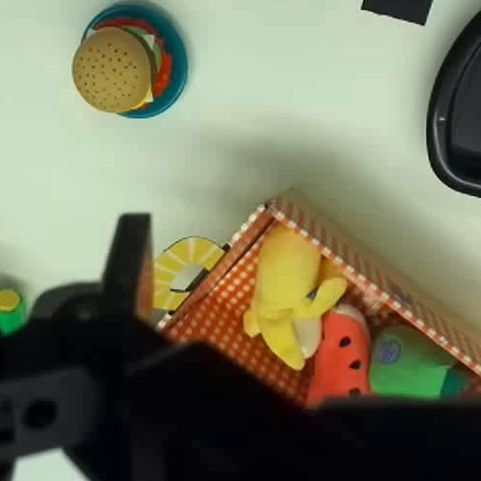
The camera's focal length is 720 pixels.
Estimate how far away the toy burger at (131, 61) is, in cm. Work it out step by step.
Physical span ≈ 9.5 cm
Opposite edges: (118, 113), (145, 6)
Apparent span = √((145 - 118)² + (113 - 6)²) = 110 px
Distance from the camera = focal length × physical span / apparent span = 720 × 9.5 / 110 = 62.2 cm
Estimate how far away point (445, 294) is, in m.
0.62
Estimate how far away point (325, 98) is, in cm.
59.4
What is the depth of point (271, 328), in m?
0.60
